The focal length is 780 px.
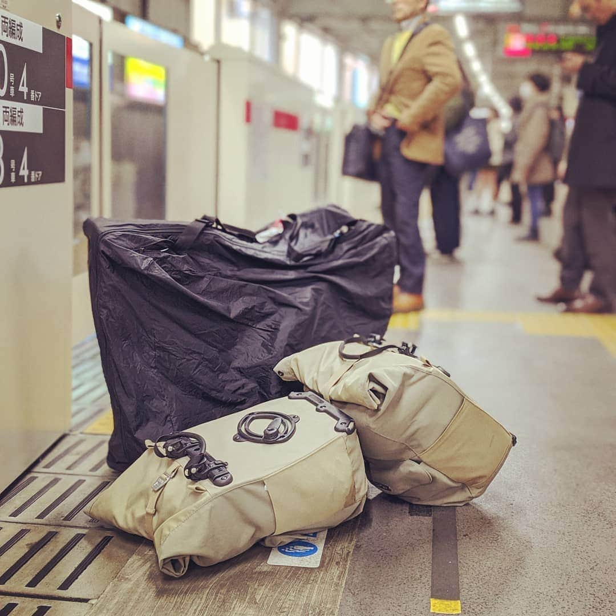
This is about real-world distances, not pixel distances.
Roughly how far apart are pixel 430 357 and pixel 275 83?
2532 mm

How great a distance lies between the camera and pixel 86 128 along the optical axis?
334 cm

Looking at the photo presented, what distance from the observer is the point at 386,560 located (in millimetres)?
1818

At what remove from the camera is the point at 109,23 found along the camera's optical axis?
325 centimetres

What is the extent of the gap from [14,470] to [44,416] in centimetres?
24

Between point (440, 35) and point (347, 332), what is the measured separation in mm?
2371

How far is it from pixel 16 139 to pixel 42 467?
37.5 inches

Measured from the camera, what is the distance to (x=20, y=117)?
79.1 inches

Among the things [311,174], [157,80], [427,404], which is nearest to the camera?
[427,404]

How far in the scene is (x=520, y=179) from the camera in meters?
8.52

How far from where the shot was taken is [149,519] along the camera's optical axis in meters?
1.77

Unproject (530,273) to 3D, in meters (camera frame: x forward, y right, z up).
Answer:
(6.59, 1.87, 0.29)

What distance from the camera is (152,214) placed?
438 centimetres

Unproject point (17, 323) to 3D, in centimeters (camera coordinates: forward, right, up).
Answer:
(211, -78, -4)

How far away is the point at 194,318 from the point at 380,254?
75 centimetres

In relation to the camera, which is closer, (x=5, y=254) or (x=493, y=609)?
(x=493, y=609)

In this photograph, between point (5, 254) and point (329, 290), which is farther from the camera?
point (329, 290)

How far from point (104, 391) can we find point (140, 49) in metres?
1.61

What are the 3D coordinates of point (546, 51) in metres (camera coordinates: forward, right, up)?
(16.14, 4.90, 5.29)

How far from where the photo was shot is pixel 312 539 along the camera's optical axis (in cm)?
190

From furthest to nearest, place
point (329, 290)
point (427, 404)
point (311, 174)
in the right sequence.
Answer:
1. point (311, 174)
2. point (329, 290)
3. point (427, 404)

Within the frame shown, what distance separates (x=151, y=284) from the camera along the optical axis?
2.08m

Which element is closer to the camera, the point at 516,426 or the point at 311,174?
the point at 516,426
